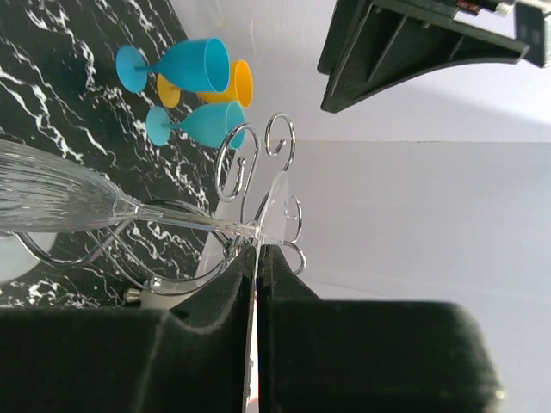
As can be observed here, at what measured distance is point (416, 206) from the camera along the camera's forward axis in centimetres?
82.8

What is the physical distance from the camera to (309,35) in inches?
27.61

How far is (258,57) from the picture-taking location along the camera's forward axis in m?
0.77

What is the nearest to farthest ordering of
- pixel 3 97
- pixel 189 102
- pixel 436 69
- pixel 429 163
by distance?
pixel 436 69, pixel 3 97, pixel 189 102, pixel 429 163

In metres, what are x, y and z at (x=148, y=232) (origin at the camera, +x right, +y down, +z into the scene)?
(-0.245, 0.044, 0.649)

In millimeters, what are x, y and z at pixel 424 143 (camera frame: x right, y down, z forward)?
(398, -178, 903)

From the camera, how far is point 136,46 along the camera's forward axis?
582 millimetres

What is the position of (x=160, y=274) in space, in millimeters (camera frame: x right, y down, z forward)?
(-237, 134, 694)

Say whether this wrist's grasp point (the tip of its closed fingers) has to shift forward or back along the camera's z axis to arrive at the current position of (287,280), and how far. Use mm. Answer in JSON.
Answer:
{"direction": "back", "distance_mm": 53}

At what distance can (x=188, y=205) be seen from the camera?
0.76 metres

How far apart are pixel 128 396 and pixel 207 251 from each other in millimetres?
871

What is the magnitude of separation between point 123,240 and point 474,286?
708mm

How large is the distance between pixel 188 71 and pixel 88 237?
0.29 metres

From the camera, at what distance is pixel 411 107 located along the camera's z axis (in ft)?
2.66

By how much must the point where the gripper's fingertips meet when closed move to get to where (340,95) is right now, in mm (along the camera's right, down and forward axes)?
(53, -96, 84)

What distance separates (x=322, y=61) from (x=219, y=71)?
29.0 cm

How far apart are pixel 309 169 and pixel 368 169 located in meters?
0.16

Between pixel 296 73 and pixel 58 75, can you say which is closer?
pixel 58 75

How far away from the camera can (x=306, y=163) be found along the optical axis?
0.96 m

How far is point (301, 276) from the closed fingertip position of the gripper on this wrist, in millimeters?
681

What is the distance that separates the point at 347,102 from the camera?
238mm

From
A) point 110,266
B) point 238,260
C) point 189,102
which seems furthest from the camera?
point 189,102

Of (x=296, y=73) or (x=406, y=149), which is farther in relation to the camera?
(x=406, y=149)

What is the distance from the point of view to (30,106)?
1.365ft

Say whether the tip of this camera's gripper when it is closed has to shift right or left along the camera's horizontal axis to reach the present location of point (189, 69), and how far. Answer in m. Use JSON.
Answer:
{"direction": "left", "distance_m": 0.120}

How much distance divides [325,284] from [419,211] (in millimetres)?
290

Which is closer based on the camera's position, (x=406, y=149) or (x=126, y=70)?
(x=126, y=70)
